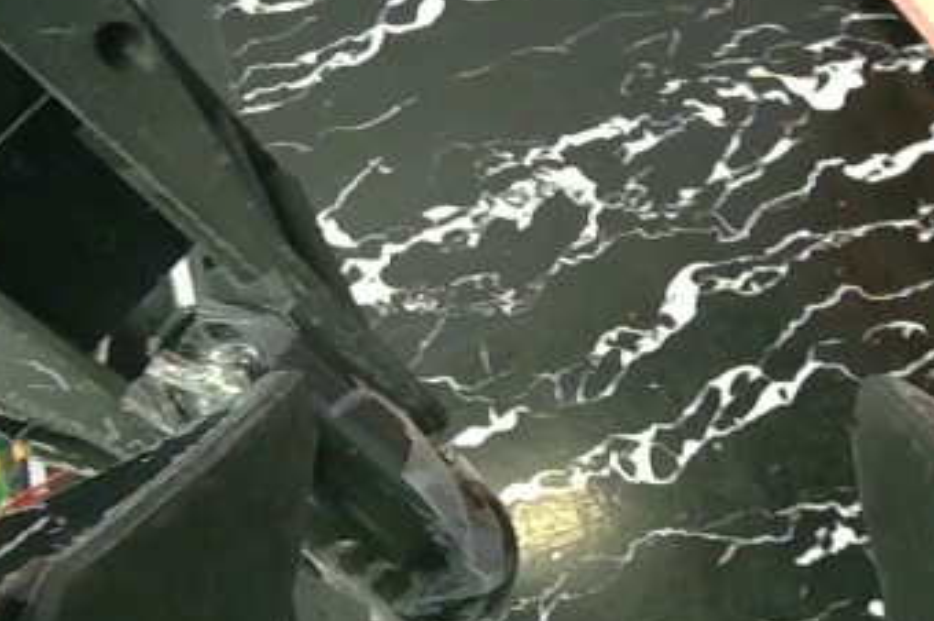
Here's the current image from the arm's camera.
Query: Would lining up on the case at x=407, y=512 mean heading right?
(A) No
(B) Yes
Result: A
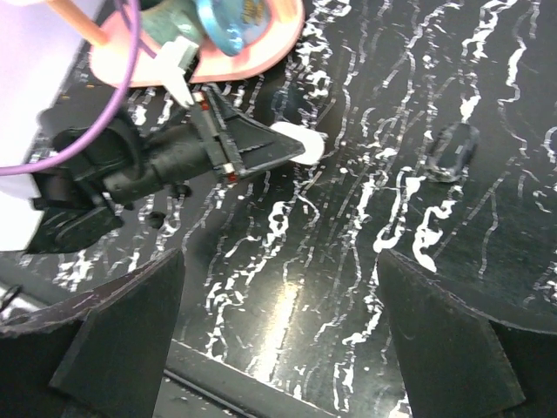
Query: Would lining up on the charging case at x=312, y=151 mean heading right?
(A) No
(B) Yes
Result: B
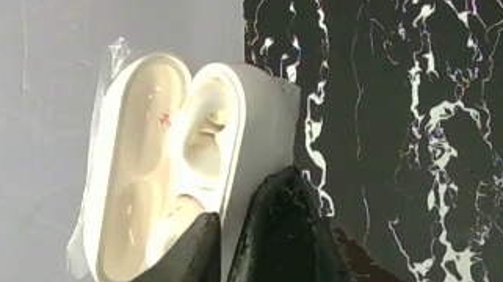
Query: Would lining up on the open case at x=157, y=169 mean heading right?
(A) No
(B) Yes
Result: A
